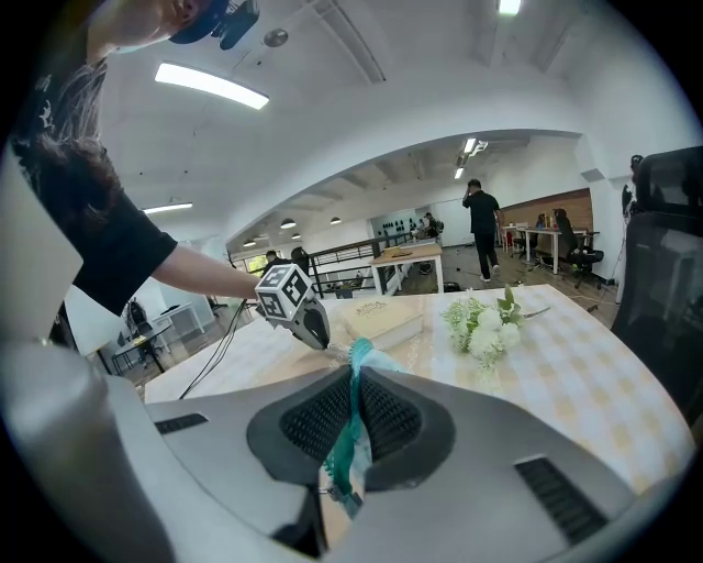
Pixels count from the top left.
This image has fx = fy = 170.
Point (349, 418) lies at roughly 0.1 m from the camera.
Point (229, 238) has a depth from the camera of 4.2 m.
Of point (425, 275) and point (250, 340), the camera is farther from point (425, 275).
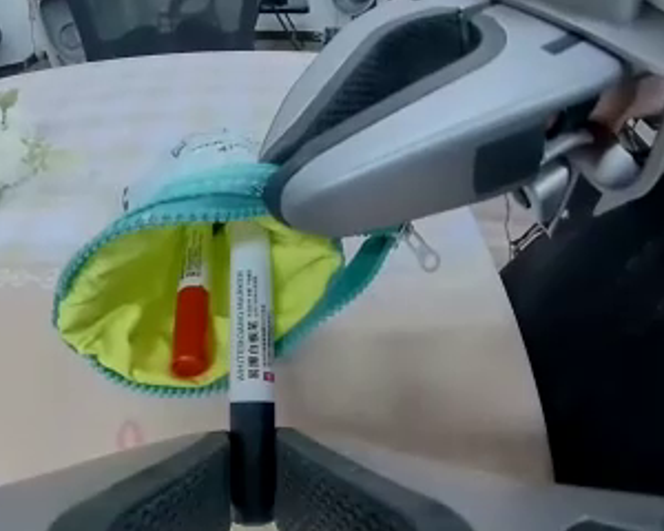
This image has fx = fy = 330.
Point (198, 217) lies at roughly 0.1 m from the camera.
Point (94, 255) has a depth from the camera of 0.1 m.
Of point (279, 76) and point (27, 436), the camera is farther from point (279, 76).
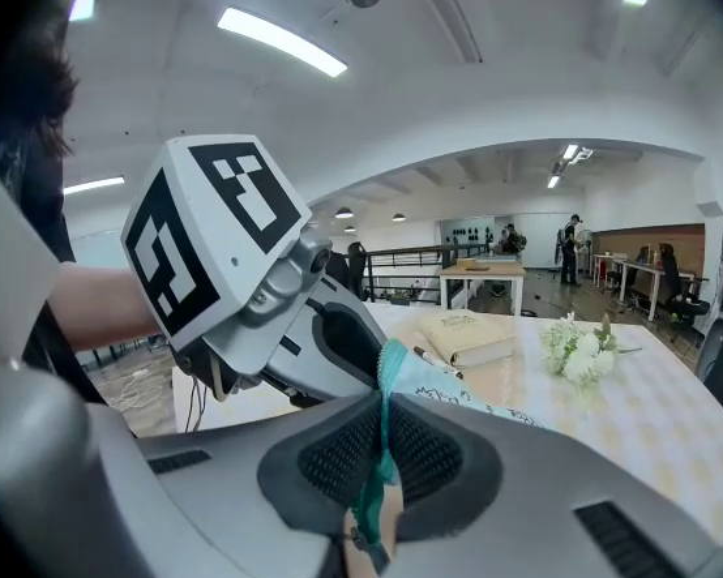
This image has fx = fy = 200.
Point (454, 358) lies at roughly 0.3 m from the camera.
Point (328, 191) has a depth from the camera of 3.6 m.
Of point (473, 322) and point (410, 397), the camera is farther from point (473, 322).
